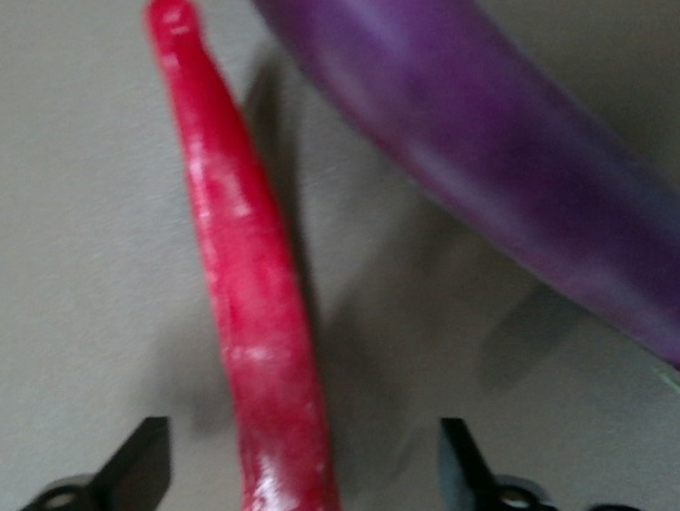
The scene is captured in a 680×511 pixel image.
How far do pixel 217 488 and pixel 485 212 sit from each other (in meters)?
0.128

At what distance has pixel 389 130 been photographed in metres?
0.114

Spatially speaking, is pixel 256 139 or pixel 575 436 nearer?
pixel 256 139

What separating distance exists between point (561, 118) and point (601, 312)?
0.052m

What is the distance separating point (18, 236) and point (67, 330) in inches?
1.29

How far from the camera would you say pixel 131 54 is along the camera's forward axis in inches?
5.44

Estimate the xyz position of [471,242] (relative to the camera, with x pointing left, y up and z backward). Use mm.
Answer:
(-39, 4, -149)

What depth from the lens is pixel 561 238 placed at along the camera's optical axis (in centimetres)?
11.5

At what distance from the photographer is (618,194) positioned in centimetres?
11.1

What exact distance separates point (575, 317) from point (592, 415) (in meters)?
0.035

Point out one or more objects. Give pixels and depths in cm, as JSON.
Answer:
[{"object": "chili", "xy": [250, 278], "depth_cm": 12.9}, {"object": "eggplant", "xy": [500, 148], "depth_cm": 10.8}]

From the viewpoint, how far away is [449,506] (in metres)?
0.138

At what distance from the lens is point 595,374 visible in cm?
15.8

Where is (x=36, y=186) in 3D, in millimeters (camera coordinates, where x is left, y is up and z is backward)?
(91, 21, -148)

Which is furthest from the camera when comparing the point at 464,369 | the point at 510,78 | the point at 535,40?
the point at 464,369

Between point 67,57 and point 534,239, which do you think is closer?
point 534,239

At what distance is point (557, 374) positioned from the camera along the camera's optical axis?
0.519 ft

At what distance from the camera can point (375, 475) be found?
0.168 meters
